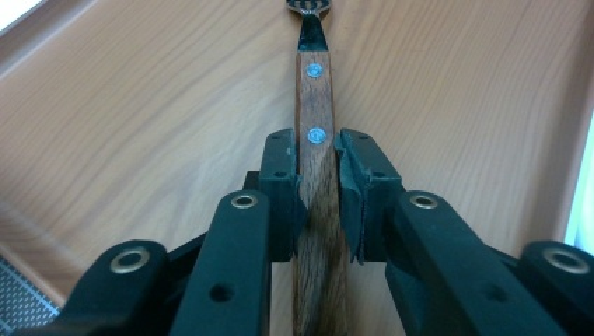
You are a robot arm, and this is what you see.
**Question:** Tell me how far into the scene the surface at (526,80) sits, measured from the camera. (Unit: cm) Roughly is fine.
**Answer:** Somewhere near 13 cm.

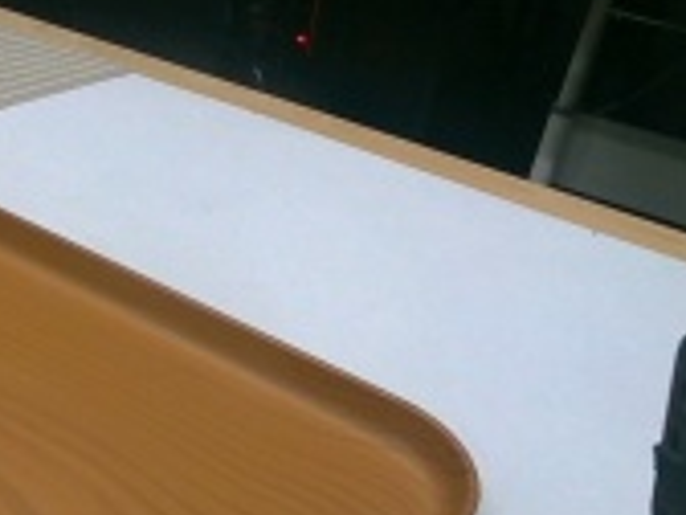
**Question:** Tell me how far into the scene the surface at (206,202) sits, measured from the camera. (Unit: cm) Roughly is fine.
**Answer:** Somewhere near 40 cm.

